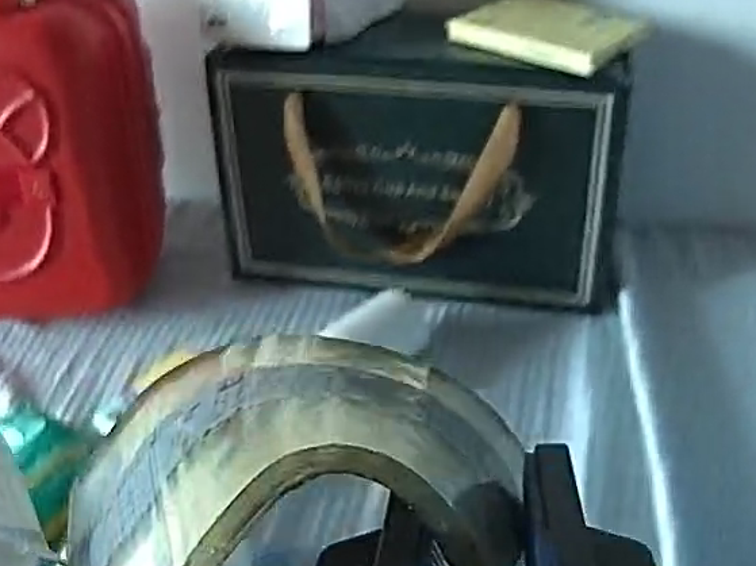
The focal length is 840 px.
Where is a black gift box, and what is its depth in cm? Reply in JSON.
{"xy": [467, 174], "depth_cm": 54.1}
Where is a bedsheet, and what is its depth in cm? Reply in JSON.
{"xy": [744, 424], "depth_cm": 50.0}
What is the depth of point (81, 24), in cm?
46.1
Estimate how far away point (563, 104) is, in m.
0.505
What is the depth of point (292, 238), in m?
0.588
